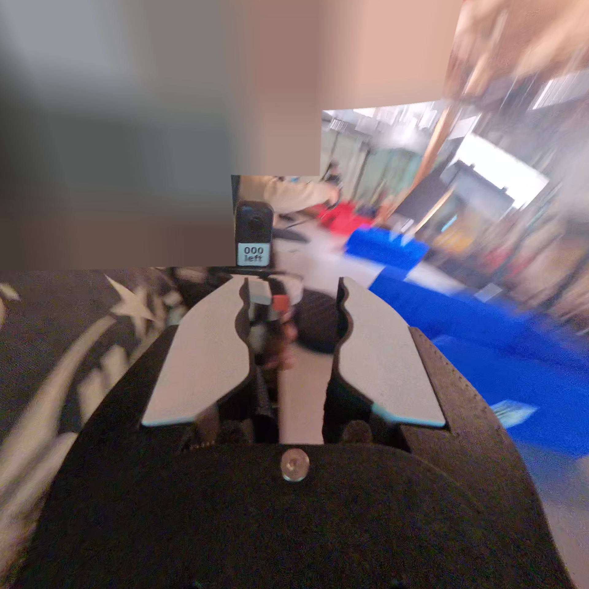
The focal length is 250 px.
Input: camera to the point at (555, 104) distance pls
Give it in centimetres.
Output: 342.4
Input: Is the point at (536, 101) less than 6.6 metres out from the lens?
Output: yes
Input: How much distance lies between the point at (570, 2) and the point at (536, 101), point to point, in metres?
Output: 0.983
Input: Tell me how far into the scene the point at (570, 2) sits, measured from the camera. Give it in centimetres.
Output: 281.9
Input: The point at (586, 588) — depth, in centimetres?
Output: 18.4
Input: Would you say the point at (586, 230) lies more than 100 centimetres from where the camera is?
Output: yes
